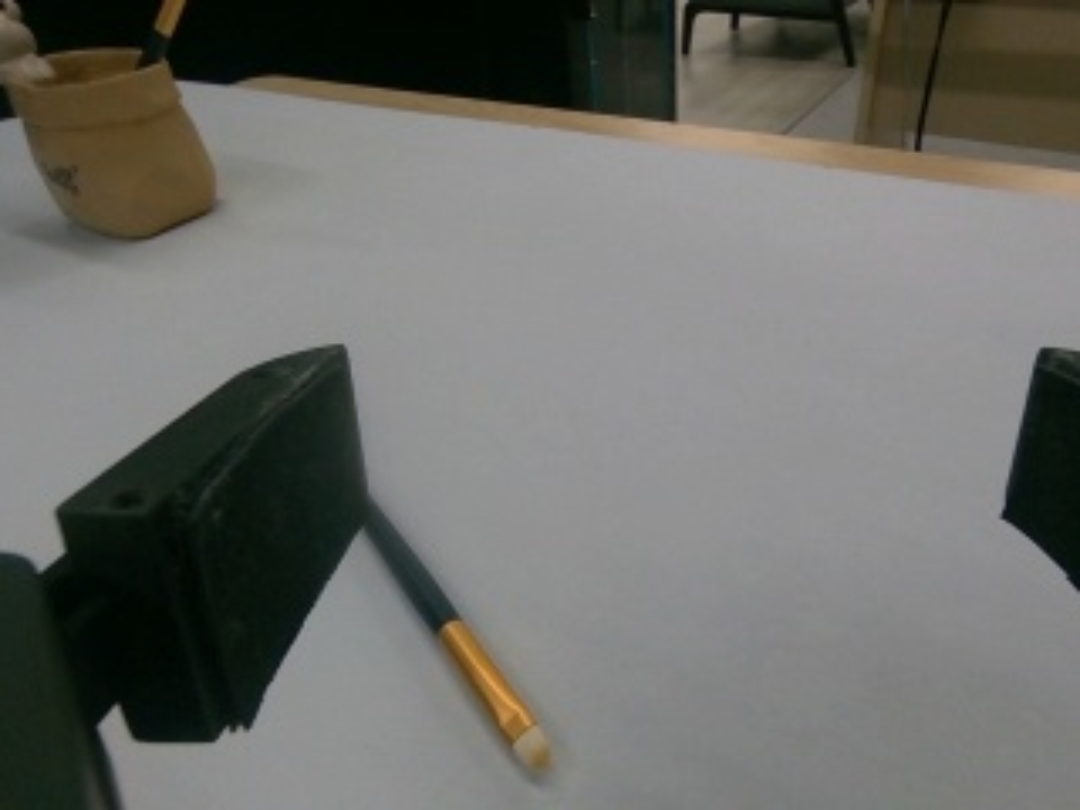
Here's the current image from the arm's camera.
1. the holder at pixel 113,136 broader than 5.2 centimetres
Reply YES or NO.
YES
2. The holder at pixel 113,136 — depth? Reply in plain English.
Seen from the camera, the holder at pixel 113,136 lies at a depth of 0.351 metres.
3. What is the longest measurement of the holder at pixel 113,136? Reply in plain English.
The object referred to as the holder at pixel 113,136 is roughly 0.104 metres long.
